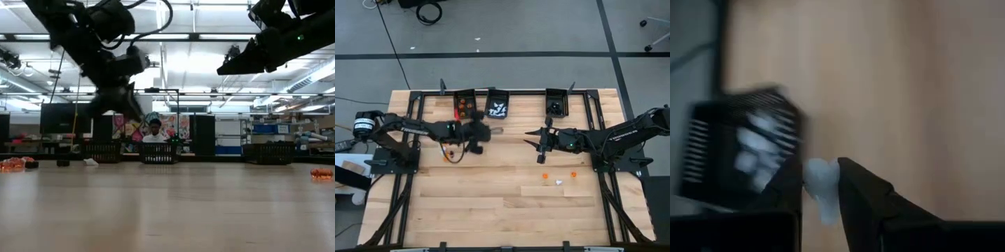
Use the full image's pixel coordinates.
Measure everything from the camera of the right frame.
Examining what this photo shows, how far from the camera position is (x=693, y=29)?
7.450ft

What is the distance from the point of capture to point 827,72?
25.1 cm

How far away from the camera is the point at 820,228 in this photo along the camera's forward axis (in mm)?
224

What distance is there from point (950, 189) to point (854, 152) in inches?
3.00

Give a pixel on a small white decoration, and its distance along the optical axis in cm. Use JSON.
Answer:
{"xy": [821, 187], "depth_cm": 11.5}

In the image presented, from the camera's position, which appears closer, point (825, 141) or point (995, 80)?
point (995, 80)

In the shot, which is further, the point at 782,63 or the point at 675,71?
the point at 675,71

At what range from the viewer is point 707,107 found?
11.14 inches

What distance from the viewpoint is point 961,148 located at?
0.586ft

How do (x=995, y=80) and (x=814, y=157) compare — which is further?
(x=814, y=157)

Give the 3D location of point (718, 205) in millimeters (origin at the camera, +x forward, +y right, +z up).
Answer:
(227, -111, -74)

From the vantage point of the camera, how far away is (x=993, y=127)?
17.2 cm

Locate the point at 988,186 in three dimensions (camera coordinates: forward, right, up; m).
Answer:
(0.167, 0.093, -0.037)

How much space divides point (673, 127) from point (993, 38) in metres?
2.52

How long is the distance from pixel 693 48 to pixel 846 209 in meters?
2.60

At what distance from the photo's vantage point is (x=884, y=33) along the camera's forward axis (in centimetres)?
22.5

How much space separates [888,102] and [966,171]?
0.245 ft

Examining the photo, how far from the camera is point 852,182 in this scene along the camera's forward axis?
81 mm
